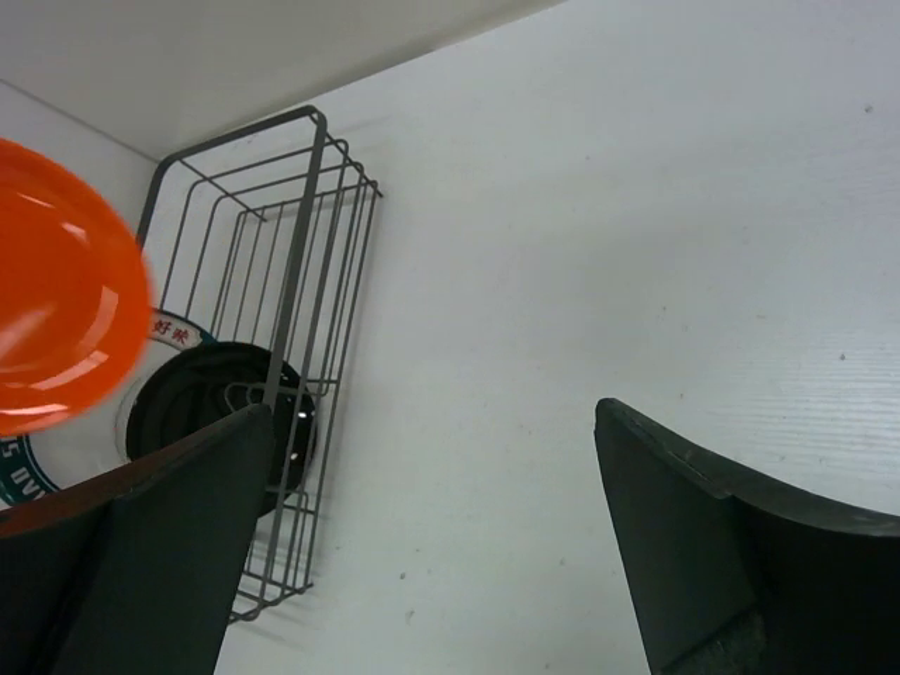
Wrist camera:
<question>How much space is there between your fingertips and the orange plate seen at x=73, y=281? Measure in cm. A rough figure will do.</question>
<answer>22</answer>
